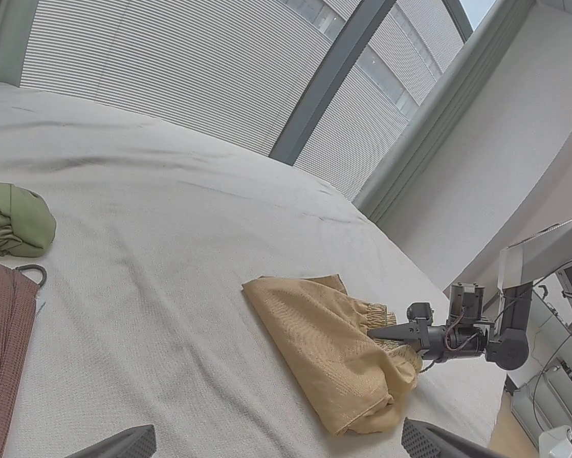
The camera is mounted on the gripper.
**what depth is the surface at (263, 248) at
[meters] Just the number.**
0.506

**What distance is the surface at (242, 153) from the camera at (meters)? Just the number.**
1.212

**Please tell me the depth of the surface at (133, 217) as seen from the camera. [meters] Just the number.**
0.377

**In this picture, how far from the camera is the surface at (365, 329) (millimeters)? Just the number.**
379

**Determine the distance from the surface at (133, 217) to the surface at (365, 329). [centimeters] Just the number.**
39.8

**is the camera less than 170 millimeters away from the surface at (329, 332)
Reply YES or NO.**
NO.

